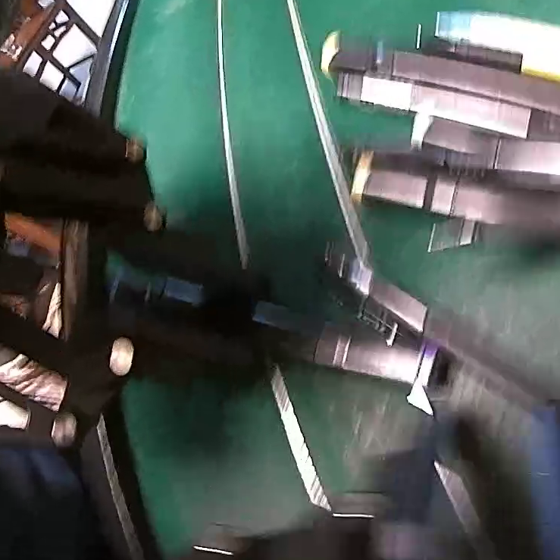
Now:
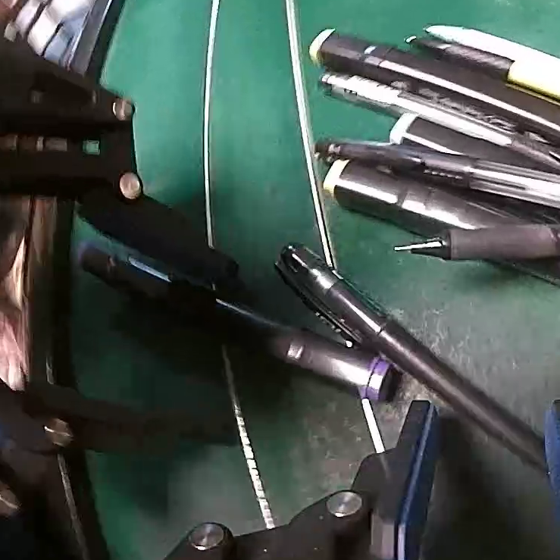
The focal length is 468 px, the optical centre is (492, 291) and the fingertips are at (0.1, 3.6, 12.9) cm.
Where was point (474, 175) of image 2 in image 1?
[497, 170]
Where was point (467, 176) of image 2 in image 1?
[489, 172]
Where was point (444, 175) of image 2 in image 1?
[467, 173]
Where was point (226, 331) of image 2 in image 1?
[268, 342]
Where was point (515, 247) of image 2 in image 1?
[545, 235]
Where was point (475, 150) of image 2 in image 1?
[495, 144]
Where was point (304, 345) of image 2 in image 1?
[347, 349]
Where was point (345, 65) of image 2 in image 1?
[357, 75]
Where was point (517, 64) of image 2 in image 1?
[526, 56]
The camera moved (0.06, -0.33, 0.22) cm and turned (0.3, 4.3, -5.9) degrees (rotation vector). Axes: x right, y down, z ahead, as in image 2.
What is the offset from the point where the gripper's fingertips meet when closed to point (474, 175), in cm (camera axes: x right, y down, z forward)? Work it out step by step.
In image 1: (497, 170)
Lens distortion: small
Without the rotation = (497, 170) rotated by (-0.3, -4.3, 5.9) degrees = (474, 172)
Parallax in y = 172 - 175 = -3 px, too small to triangulate
Estimated depth: about 14.9 cm
Right of the camera = (x - centre x) * depth / focal length = (474 - 492) * 14.9 / 468 = -0.6 cm
Down from the camera = (y - centre y) * depth / focal length = (175 - 291) * 14.9 / 468 = -3.7 cm
From the fingertips = (right, down, depth) - fingertips = (-0.6, -3.7, 14.9) - (0.1, 3.6, 12.9) = (-0.7, -7.3, 2.0) cm
Is that point where the fingertips would close? no
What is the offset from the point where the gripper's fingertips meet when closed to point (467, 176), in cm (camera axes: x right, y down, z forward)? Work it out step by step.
In image 1: (489, 172)
Lens distortion: small
Without the rotation = (489, 172) rotated by (-0.3, -4.3, 5.9) degrees = (466, 173)
Parallax in y = 173 - 176 = -3 px, too small to triangulate
Estimated depth: about 14.9 cm
Right of the camera = (x - centre x) * depth / focal length = (467 - 492) * 14.9 / 468 = -0.8 cm
Down from the camera = (y - centre y) * depth / focal length = (176 - 291) * 14.9 / 468 = -3.7 cm
From the fingertips = (right, down, depth) - fingertips = (-0.8, -3.7, 14.9) - (0.1, 3.6, 12.9) = (-0.9, -7.3, 2.0) cm
Is that point where the fingertips would close? no
